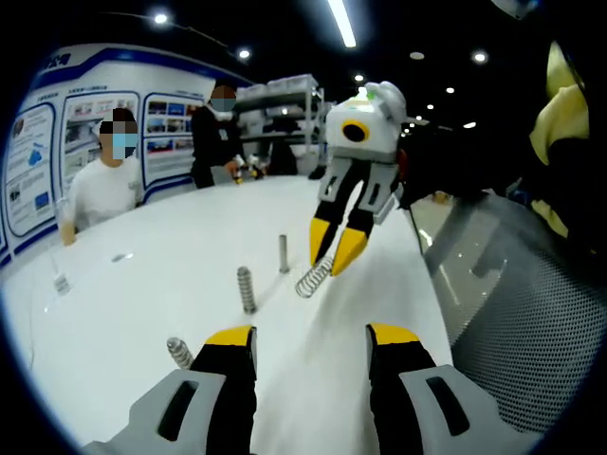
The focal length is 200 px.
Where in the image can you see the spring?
[311, 278]

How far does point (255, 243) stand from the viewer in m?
0.400

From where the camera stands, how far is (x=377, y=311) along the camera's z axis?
21.9cm

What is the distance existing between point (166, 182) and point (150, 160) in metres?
0.352

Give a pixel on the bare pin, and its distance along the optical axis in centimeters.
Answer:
(283, 254), 28.7 centimeters

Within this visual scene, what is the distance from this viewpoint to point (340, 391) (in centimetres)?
12.6

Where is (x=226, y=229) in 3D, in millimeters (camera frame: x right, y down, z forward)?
(-202, -7, 469)

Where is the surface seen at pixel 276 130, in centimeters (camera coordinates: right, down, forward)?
(-39.2, -127.5, 225.4)

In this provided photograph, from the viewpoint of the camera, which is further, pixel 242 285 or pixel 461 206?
pixel 461 206

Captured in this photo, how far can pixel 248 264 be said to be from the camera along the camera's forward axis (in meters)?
0.318

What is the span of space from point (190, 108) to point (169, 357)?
2804 millimetres

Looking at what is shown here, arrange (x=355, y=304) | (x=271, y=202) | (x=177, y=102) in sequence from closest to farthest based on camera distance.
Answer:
(x=355, y=304)
(x=271, y=202)
(x=177, y=102)

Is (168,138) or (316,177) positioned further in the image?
(168,138)

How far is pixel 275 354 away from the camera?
163 millimetres

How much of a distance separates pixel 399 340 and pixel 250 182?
1.418 metres

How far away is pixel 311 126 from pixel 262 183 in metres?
1.251

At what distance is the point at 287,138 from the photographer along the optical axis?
2356 mm

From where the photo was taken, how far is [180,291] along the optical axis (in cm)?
23.7

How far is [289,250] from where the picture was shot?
369mm
